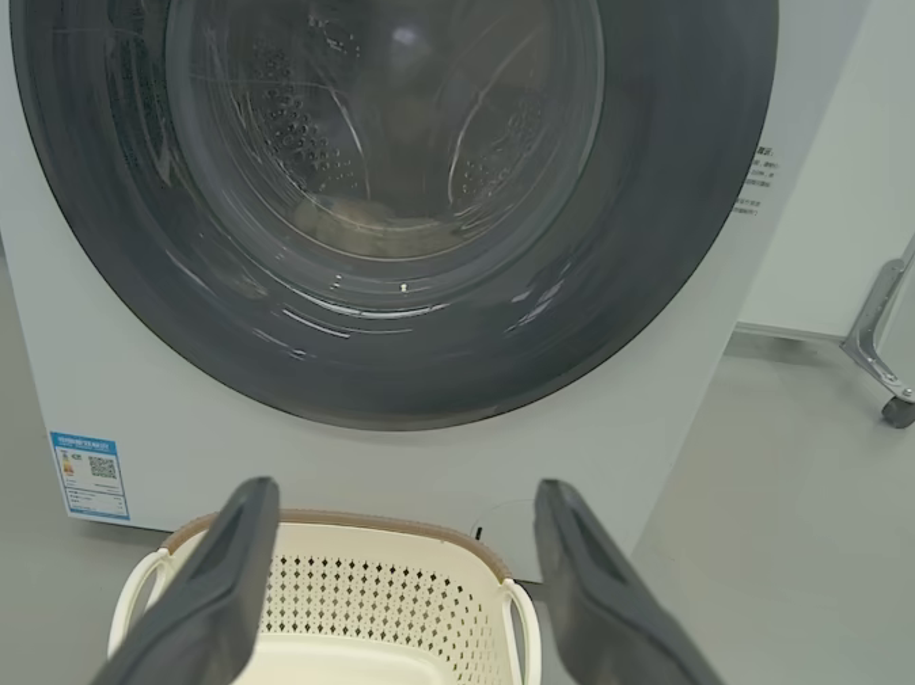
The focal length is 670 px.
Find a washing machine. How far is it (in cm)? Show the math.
Position in the image: (401, 153)
Endpoints: (6, 250), (764, 250)
Size in pixels = 764 - 6 = 758 px
Actual size ≈ 59.0 cm
Depth = focal length × actual size / size in pixels = 670 × 59.0 / 758 = 52.2 cm
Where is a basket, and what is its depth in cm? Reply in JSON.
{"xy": [388, 590], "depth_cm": 61.1}
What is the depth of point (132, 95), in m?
0.463
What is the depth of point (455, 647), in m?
0.606
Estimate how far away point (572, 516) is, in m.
0.094
